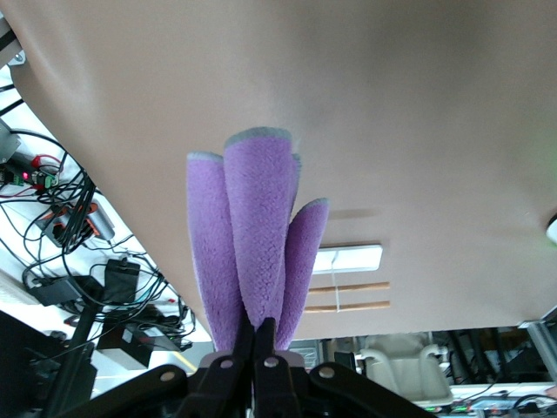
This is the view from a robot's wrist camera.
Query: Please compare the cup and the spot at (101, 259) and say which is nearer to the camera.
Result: Not found.
Query: Distance from camera to the towel: does it exceed 30 centimeters?
Result: No.
